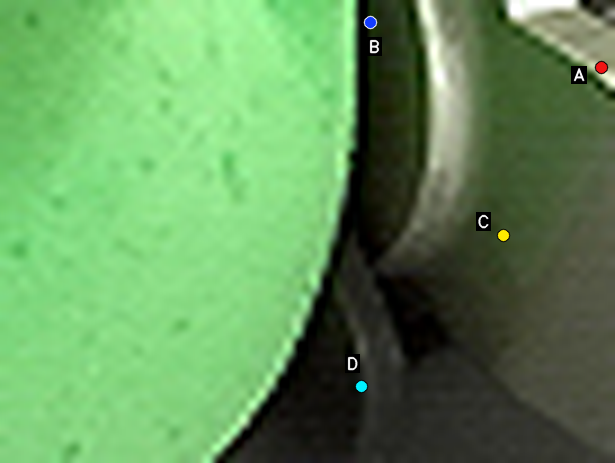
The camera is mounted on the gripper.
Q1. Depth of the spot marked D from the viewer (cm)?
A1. 18.0

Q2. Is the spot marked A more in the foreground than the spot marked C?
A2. Yes

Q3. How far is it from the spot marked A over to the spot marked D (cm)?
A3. 8.6

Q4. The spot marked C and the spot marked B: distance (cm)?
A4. 5.0

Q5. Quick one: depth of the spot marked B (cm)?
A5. 15.8

